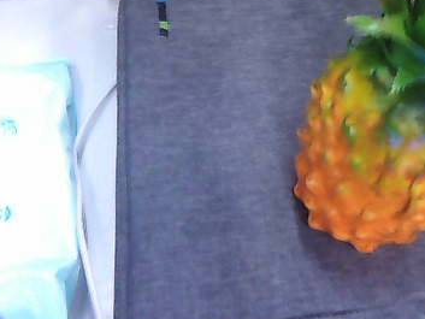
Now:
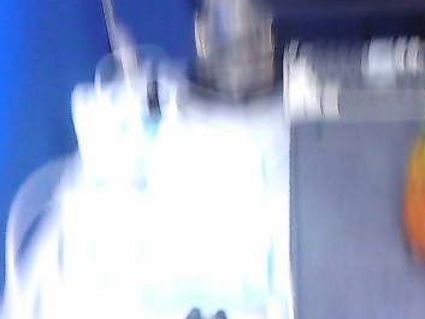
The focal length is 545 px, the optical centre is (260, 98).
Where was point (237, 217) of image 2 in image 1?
[13, 223]
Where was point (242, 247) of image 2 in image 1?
[20, 291]
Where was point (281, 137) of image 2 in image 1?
[104, 29]
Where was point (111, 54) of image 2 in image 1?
out of view
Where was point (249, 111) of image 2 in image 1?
out of view
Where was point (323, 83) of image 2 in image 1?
out of view
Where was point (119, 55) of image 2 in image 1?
out of view
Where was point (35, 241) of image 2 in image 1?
out of view
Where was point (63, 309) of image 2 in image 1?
out of view
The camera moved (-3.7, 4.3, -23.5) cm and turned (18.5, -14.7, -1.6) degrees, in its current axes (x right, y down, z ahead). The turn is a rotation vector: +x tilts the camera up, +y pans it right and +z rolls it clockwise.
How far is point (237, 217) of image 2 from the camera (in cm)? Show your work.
Match in image 1: (13, 223)
Lens distortion: small
Without the rotation = (13, 223) rotated by (-18.5, 14.7, 1.6) degrees = (141, 405)
Disparity in y = 405 - 217 = 188 px
Pixels from centre = 405 - 98 = 307 px
Depth = (focal length · move down - pixels from centre · move ahead) / disparity = (545 · 4.3 - 307 · (-23.5)) / 188 = (2343.5 - (-7214.5)) / 188 = 9558 / 188 = 50.8 cm
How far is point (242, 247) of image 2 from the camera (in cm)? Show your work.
Match in image 1: (20, 291)
Lens distortion: small
Without the rotation = (20, 291) rotated by (-18.5, 14.7, 1.6) degrees = (138, 489)
Disparity in y = 489 - 247 = 242 px
Pixels from centre = 489 - 98 = 391 px
Depth = (focal length · move down - pixels from centre · move ahead) / disparity = (545 · 4.3 - 391 · (-23.5)) / 242 = (2343.5 - (-9188.5)) / 242 = 11532 / 242 = 47.7 cm
